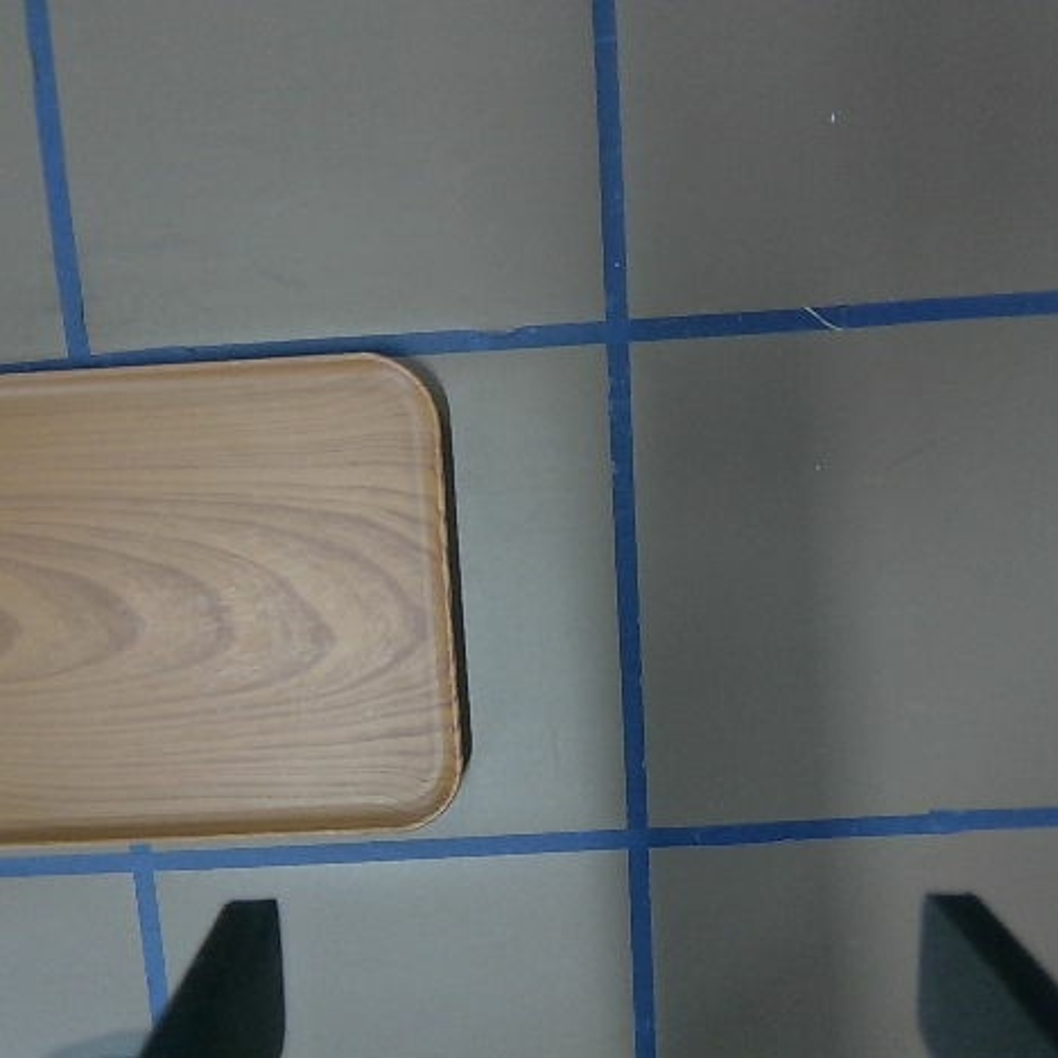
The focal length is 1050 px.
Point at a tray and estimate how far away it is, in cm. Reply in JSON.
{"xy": [107, 604], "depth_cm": 49.3}
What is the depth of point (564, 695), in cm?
49.7
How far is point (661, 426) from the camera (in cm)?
47.5
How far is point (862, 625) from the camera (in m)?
0.488
